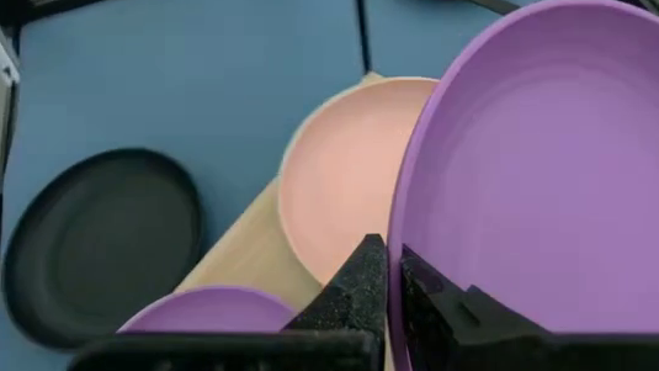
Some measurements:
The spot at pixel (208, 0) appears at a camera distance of 529 mm.
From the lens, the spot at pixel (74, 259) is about 392 mm away.
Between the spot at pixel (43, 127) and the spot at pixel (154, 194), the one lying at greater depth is the spot at pixel (43, 127).
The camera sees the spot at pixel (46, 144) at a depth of 463 mm.
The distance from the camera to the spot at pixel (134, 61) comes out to 500 mm.
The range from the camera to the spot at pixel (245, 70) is 469 mm.
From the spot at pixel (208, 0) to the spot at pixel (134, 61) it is 125 mm.
